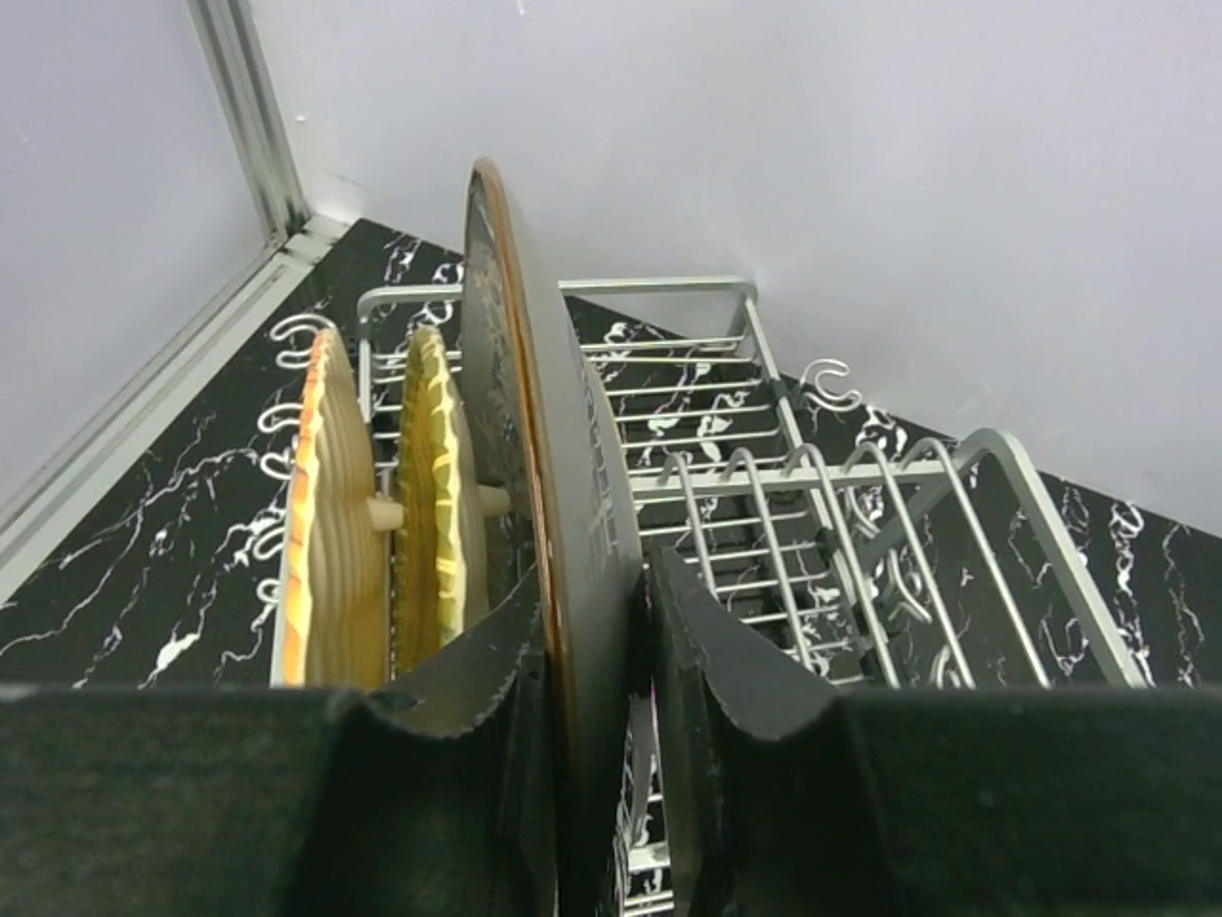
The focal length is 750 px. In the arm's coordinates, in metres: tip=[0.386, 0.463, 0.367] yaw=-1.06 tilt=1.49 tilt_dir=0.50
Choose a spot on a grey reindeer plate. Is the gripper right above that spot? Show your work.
Grey reindeer plate: pixel (541, 419)
Spot straight below the gripper: (609, 564)
Offset right in the image ≈ -0.014 m
Offset up in the image ≈ -0.001 m
Image right, in the arm's axes = (cos(yaw), sin(yaw)) = (cos(-1.06), sin(-1.06)) = (0.489, -0.872)
Image up, in the arm's axes = (-sin(yaw), cos(yaw)) = (0.872, 0.489)
Move = offset right × image right + offset up × image up = -0.014 × (0.489, -0.872) + (-0.001) × (0.872, 0.489) = (-0.008, 0.012) m
Target = tip + move = (0.386, 0.463) + (-0.008, 0.012) = (0.378, 0.475) m
Distance to move = √((-0.008)² + 0.012²) = 0.014 m
Lined up (within 0.02 m)? 0.014 < 0.02, so yes
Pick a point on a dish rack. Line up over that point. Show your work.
Dish rack: pixel (812, 545)
Spot straight below the gripper: (609, 564)
Offset right in the image ≈ 0.173 m
Offset up in the image ≈ 0.193 m
Image right, in the arm's axes = (cos(yaw), sin(yaw)) = (cos(-1.06), sin(-1.06)) = (0.489, -0.872)
Image up, in the arm's axes = (-sin(yaw), cos(yaw)) = (0.872, 0.489)
Move = offset right × image right + offset up × image up = 0.173 × (0.489, -0.872) + 0.193 × (0.872, 0.489) = (0.253, -0.056) m
Target = tip + move = (0.386, 0.463) + (0.253, -0.056) = (0.639, 0.407) m
Distance to move = √(0.253² + (-0.056)²) = 0.259 m
Lined up before moving (within 0.02 m)? 0.259 ≥ 0.02, so no
